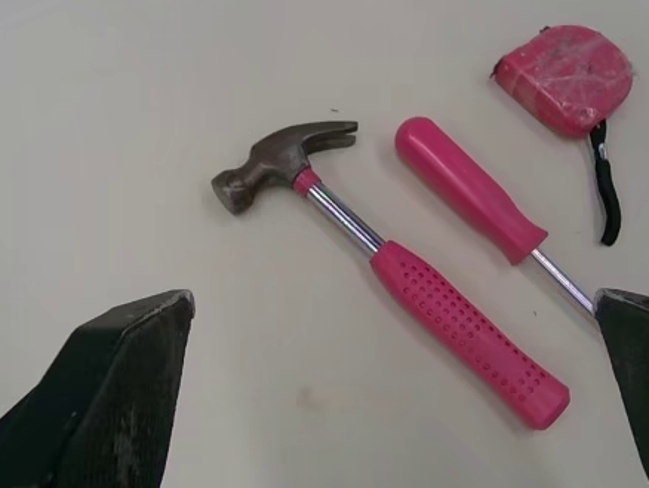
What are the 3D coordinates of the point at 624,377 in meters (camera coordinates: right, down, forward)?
(0.048, 0.021, 0.091)

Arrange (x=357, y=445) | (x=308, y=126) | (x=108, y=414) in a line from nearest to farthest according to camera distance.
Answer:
1. (x=108, y=414)
2. (x=357, y=445)
3. (x=308, y=126)

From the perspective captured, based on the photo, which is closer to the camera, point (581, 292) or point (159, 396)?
point (159, 396)

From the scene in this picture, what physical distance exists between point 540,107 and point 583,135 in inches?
1.03

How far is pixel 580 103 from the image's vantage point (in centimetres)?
28.7

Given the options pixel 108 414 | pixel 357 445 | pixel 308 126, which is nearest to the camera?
pixel 108 414

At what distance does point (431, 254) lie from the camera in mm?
274

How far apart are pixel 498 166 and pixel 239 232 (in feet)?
0.437

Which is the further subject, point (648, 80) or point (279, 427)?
point (648, 80)

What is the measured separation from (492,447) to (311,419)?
0.251ft

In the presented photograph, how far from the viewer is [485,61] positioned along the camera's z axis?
1.045 ft

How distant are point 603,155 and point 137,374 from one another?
0.279 meters

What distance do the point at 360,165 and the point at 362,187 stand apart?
12mm

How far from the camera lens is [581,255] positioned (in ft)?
0.901

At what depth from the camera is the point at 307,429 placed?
242 millimetres

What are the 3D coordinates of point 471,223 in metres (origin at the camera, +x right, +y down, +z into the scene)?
(0.071, -0.010, 0.279)

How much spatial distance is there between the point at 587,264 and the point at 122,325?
247 mm

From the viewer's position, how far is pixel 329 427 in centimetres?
24.2

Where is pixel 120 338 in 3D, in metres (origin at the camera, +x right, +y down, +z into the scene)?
(-0.026, 0.012, 0.074)

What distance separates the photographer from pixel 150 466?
8.0 cm

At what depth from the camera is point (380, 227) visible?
0.916 feet

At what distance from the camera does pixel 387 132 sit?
29.8 cm
